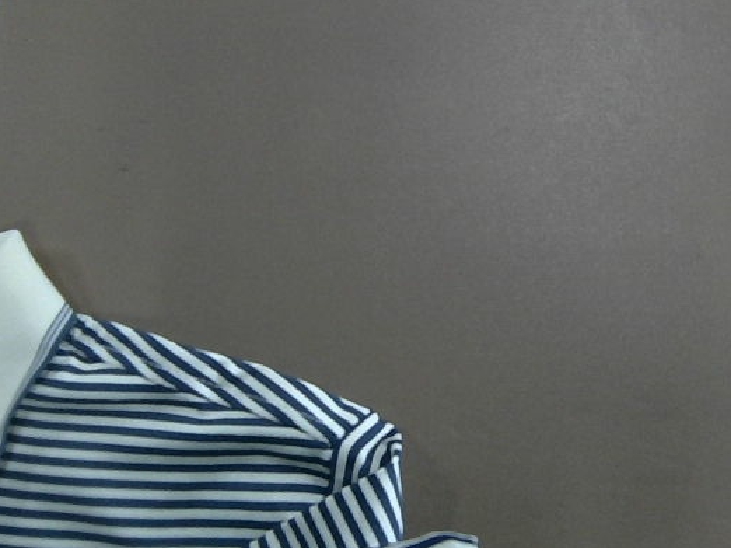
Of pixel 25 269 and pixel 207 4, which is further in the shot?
pixel 207 4

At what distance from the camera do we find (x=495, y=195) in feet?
0.790

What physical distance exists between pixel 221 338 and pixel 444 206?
0.096m

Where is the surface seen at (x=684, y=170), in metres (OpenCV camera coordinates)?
(0.118, -0.038, 0.234)

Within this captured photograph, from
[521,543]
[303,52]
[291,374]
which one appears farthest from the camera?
[303,52]

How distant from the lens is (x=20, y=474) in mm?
236

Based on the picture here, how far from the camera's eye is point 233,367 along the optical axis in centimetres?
23.3

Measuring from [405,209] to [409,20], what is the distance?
8.1 cm

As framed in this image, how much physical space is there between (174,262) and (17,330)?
6.0 centimetres

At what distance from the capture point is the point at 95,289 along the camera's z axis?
9.96 inches

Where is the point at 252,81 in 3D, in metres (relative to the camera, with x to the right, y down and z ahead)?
(-0.046, -0.078, 0.264)

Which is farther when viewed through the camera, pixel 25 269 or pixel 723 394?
pixel 25 269

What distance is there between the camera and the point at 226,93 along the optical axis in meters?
0.264

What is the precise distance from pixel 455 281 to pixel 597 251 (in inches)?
2.07

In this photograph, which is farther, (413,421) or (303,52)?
(303,52)

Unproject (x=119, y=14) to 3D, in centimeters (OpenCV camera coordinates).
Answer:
(-10.4, -11.0, 27.8)

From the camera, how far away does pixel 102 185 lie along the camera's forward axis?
26.2 cm

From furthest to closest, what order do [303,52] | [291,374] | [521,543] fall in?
1. [303,52]
2. [291,374]
3. [521,543]

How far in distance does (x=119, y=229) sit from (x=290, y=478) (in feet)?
0.385

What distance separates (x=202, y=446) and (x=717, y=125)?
22.1 cm

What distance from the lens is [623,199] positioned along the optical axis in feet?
0.768

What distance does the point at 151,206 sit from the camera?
10.14 inches

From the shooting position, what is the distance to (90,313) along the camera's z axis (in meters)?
0.251
